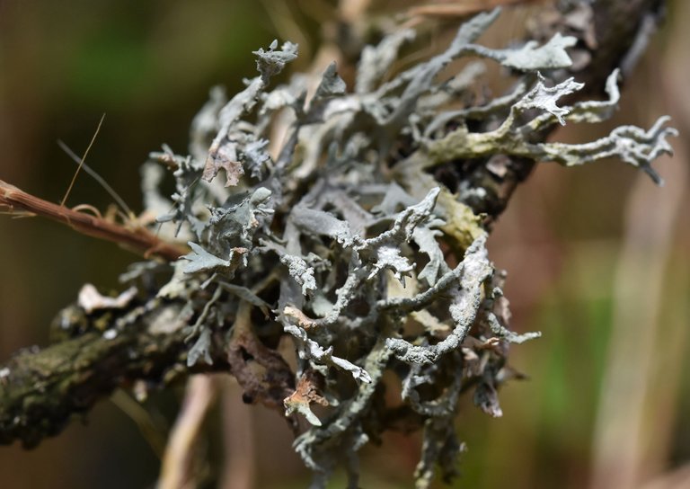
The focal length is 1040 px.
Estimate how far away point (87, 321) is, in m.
0.12
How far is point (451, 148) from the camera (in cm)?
11.4
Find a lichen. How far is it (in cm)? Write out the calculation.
Location: (368, 233)
Opposite edges: (246, 384), (559, 35)
Apparent span = sqrt((559 - 246)^2 + (384 - 35)^2) = 469 px
Actual span ≈ 4.8 cm
Distance = focal length * actual span / apparent span = 1040 * 4.8 / 469 = 10.6 cm
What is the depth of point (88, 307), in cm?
11.7
